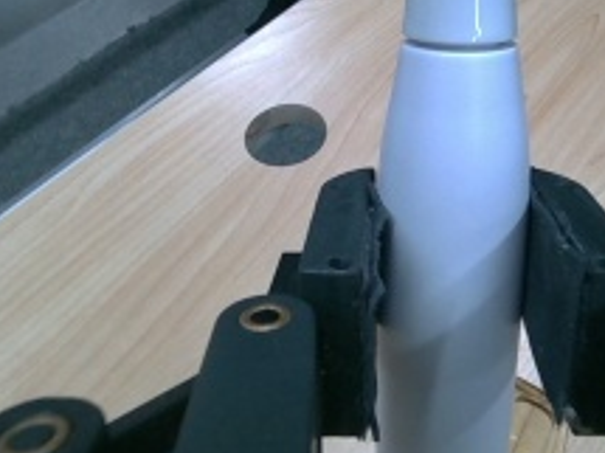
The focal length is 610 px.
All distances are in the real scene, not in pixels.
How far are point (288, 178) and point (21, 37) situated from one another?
1.332 m

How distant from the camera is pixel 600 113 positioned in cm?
34.1

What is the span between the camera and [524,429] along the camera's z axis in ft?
0.584

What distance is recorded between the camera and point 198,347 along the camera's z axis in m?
0.302

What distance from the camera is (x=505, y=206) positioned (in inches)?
3.50

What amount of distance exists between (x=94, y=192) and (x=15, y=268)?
56 mm

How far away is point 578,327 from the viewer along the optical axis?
0.243 ft

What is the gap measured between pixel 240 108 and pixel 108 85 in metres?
1.051

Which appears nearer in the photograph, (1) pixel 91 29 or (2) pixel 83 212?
(2) pixel 83 212

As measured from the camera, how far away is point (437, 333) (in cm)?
9.5

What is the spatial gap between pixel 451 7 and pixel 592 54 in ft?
1.117

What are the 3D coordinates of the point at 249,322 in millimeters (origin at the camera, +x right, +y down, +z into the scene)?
(-6, 11, 74)

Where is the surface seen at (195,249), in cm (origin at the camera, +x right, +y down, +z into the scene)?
(-5.5, 1.1, 33.4)

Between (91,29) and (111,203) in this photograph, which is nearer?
(111,203)

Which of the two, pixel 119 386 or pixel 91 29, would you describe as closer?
pixel 119 386

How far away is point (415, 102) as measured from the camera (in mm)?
88

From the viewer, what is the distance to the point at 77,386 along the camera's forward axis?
30.2 cm

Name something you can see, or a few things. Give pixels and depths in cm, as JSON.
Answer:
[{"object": "toothbrush", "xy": [457, 198], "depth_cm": 8.8}]
